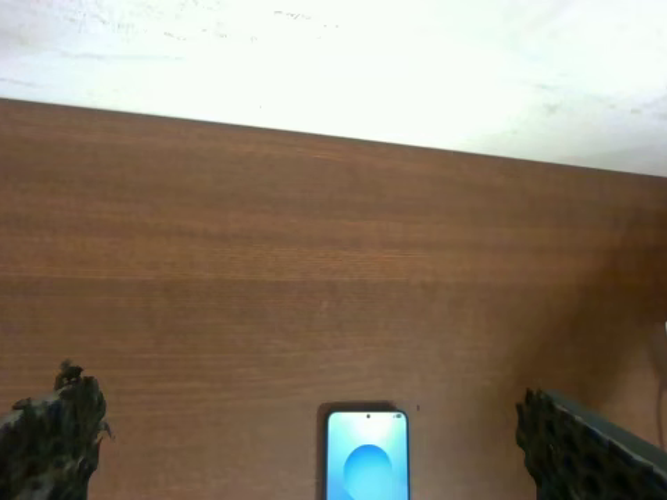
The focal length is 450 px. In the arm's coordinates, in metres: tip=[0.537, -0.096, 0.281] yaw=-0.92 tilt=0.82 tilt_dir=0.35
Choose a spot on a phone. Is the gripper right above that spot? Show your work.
Phone: at (367, 435)
Spot straight below the gripper: (207, 399)
Gap right in the image ≈ 0.134 m
Gap up in the image ≈ -0.028 m
Image right, in the arm's axes = (cos(yaw), sin(yaw)) = (cos(-0.92), sin(-0.92)) = (0.606, -0.796)
Image up, in the arm's axes = (-sin(yaw), cos(yaw)) = (0.796, 0.606)
Move = gap right × image right + gap up × image up = 0.134 × (0.606, -0.796) + (-0.028) × (0.796, 0.606) = (0.059, -0.124) m
Goal = tip + move = (0.537, -0.096) + (0.059, -0.124) = (0.596, -0.220) m
Length of the move = √(0.059² + (-0.124)²) = 0.137 m
Lined up (within 0.02 m)? 0.137 ≥ 0.02, so no
